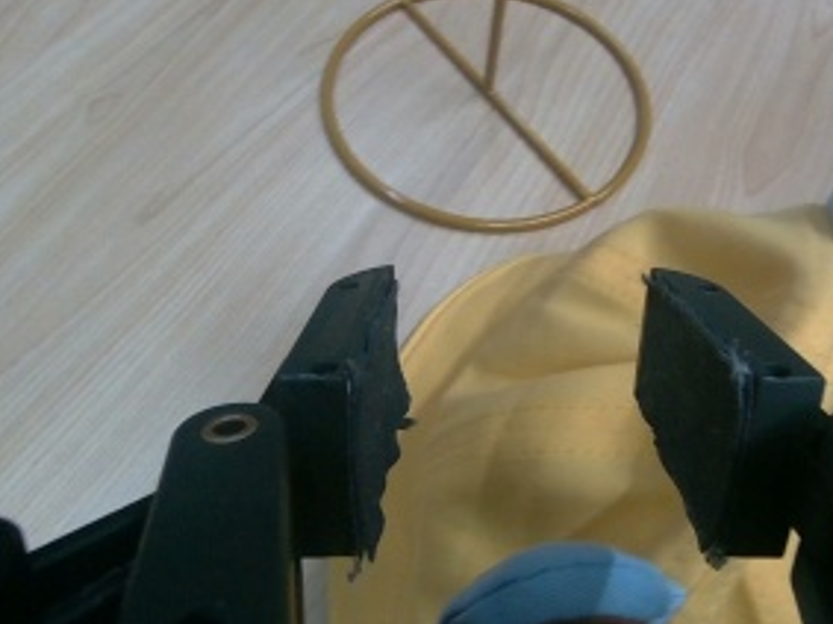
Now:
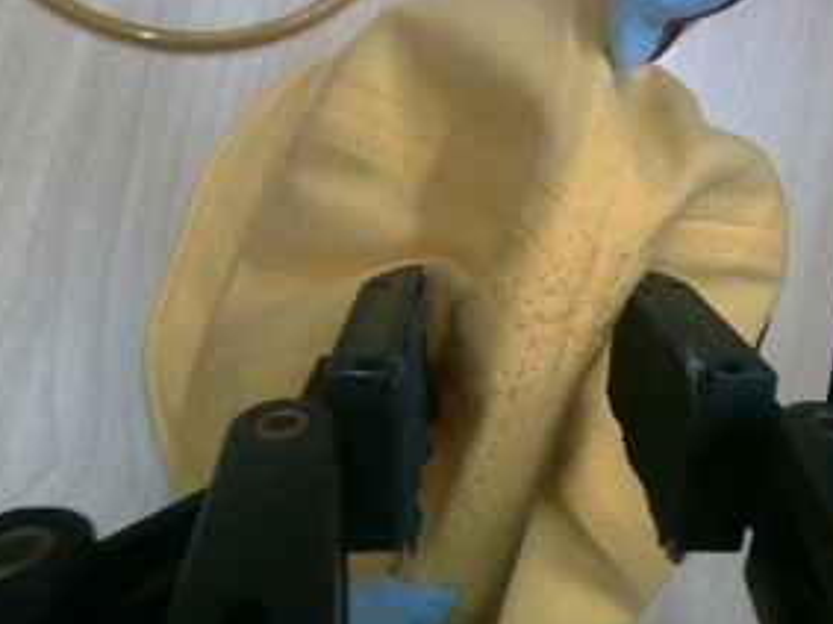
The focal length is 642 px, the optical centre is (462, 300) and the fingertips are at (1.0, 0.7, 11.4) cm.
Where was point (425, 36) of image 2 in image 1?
[682, 225]
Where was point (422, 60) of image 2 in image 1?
[674, 242]
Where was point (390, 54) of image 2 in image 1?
[646, 236]
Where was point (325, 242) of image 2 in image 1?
[564, 352]
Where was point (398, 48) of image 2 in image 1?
[655, 233]
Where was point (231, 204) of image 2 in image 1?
[454, 333]
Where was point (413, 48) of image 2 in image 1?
[668, 234]
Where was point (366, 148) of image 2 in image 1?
[617, 292]
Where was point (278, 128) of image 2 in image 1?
[506, 287]
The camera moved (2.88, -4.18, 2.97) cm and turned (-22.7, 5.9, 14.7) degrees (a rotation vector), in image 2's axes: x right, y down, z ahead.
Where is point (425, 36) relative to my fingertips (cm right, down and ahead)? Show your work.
Same point in image 1: (682, 225)
Lens distortion: small
With the camera's turn undone = (682, 225) rotated by (22.7, -5.9, -14.7) degrees = (574, -107)
Disparity in x = 574 - 425 = 149 px
Pixels from centre = 574 - 462 = 112 px
Depth = (focal length × move right - pixels from centre × move ahead) / disparity = (642 × 2.88 - 112 × 2.97) / 149 = (1848.96 - 332.64) / 149 = 1516.32 / 149 = 10.2 cm
Right of the camera = (x - centre x) × depth / focal length = (425 - 462) × 10.2 / 642 = -0.6 cm
Down from the camera = (y - centre y) × depth / focal length = (36 - 300) × 10.2 / 642 = -4.2 cm
Offset = (right, down, depth) - fingertips = (-0.6, -4.2, 10.2) - (1.0, 0.7, 11.4) = (-1.6, -4.9, -1.2) cm
Is that point where the fingertips would close? no
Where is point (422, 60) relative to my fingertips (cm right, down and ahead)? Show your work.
Same point in image 1: (674, 242)
Lens distortion: small
With the camera's turn undone = (674, 242) rotated by (22.7, -5.9, -14.7) degrees = (568, -83)
Disparity in x = 568 - 422 = 146 px
Pixels from centre = 568 - 462 = 106 px
Depth = (focal length × move right - pixels from centre × move ahead) / disparity = (642 × 2.88 - 106 × 2.97) / 146 = (1848.96 - 314.82) / 146 = 1534.14 / 146 = 10.5 cm
Right of the camera = (x - centre x) × depth / focal length = (422 - 462) × 10.5 / 642 = -0.7 cm
Down from the camera = (y - centre y) × depth / focal length = (60 - 300) × 10.5 / 642 = -3.9 cm
Offset = (right, down, depth) - fingertips = (-0.7, -3.9, 10.5) - (1.0, 0.7, 11.4) = (-1.7, -4.6, -0.9) cm
Is that point where the fingertips would close? no
